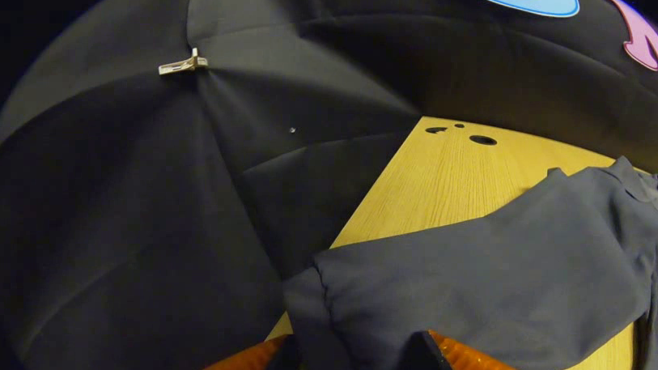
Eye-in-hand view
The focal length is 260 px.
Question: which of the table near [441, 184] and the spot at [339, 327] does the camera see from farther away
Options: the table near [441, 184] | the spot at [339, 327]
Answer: the table near [441, 184]

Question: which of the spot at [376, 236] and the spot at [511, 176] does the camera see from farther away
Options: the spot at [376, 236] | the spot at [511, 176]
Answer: the spot at [511, 176]

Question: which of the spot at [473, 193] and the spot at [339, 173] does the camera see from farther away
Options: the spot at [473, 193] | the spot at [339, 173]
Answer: the spot at [339, 173]

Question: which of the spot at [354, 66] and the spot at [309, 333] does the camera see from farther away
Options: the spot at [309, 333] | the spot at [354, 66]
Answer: the spot at [354, 66]

